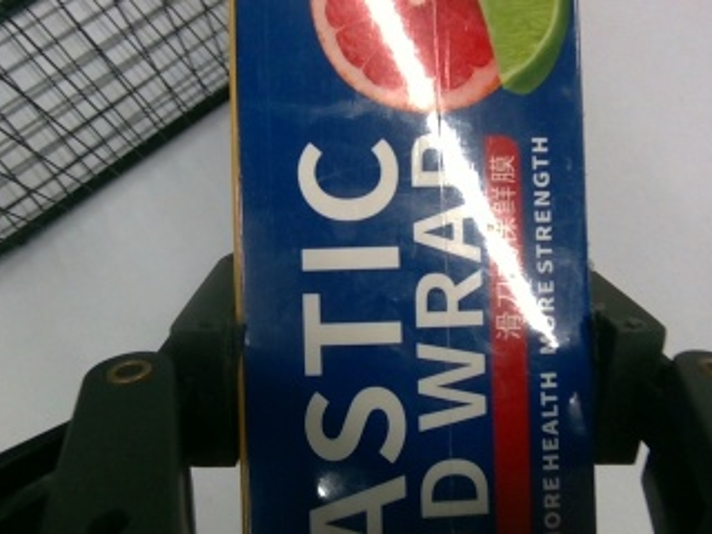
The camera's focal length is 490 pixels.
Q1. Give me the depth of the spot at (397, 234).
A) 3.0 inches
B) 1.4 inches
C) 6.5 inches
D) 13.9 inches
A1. A)

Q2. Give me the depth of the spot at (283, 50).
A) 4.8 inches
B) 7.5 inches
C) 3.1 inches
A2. C)

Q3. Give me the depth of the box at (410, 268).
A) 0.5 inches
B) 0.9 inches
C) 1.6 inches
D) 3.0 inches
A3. D)

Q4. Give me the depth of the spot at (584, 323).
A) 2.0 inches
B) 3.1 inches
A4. B)

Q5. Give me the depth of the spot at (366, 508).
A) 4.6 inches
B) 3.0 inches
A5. B)

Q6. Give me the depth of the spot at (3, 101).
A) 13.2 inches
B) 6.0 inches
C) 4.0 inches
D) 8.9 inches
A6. D)

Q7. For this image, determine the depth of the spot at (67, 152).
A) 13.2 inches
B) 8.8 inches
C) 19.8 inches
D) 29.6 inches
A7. B)

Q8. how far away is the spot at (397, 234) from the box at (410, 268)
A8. 0.2 inches

